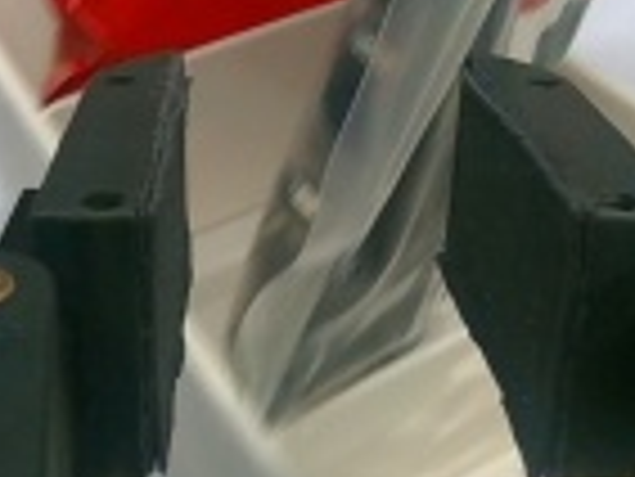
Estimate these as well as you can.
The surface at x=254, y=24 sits 26.0 cm from the camera.
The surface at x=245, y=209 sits 28.5 cm from the camera.
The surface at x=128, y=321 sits 8.1 cm from the camera.
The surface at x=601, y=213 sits 8.0 cm from the camera.
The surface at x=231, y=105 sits 25.7 cm from the camera.
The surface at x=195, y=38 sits 24.7 cm from the camera.
